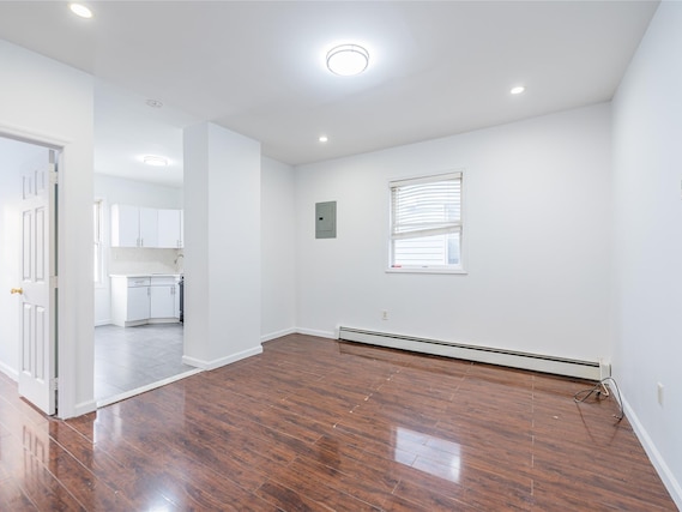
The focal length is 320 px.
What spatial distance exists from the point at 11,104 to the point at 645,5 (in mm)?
4070

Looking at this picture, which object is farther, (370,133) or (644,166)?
(370,133)

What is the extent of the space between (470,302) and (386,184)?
191 centimetres

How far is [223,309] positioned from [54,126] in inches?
86.7

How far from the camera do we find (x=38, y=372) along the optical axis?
2.59 metres

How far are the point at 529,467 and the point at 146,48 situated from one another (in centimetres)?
372

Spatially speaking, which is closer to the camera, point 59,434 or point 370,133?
point 59,434

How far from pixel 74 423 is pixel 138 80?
2752 mm

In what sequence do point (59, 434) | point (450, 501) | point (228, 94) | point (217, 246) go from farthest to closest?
point (217, 246)
point (228, 94)
point (59, 434)
point (450, 501)

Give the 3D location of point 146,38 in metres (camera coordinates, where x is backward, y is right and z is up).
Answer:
(-2.19, -1.33, 1.48)

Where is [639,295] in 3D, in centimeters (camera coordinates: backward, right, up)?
(-230, 208, -28)

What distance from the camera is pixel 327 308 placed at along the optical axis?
5024 mm

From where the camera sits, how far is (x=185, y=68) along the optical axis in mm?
2553

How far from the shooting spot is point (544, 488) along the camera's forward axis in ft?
5.75

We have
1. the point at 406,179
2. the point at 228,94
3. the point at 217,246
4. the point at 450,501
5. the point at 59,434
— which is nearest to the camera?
the point at 450,501

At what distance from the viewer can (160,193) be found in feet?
22.3

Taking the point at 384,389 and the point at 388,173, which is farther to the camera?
the point at 388,173

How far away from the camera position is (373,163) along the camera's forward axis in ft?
15.2

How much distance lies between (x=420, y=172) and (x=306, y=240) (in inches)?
81.0

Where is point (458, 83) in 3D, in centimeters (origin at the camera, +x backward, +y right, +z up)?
(-280, 101, 148)

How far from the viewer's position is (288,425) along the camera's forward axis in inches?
94.2

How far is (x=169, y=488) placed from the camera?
1.72 meters

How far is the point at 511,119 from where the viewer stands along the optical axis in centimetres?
358
